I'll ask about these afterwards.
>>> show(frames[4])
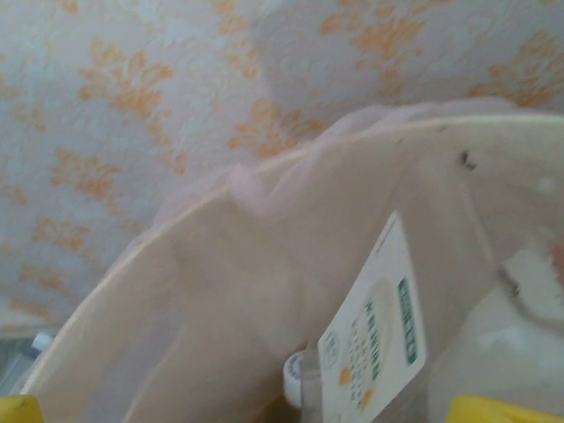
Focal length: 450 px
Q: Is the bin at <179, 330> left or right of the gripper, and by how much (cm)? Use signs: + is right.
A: -2.6
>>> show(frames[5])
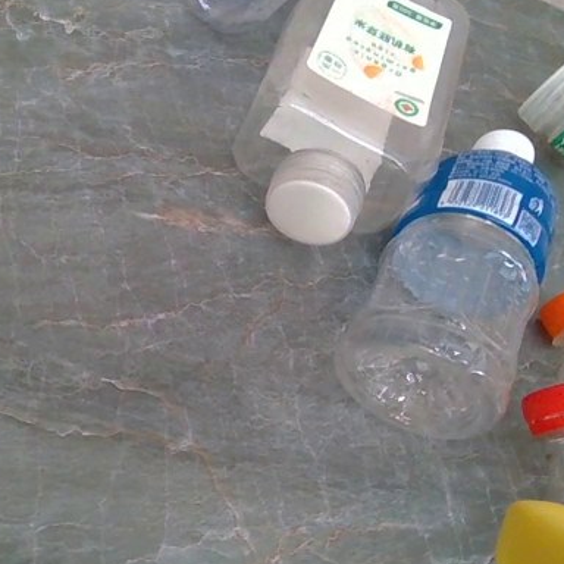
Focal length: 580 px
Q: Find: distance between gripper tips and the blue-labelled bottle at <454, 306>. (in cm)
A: 15.9
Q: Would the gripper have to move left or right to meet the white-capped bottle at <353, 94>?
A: right
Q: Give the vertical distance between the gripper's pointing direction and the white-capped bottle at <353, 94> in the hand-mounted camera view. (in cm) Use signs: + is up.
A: 4.9
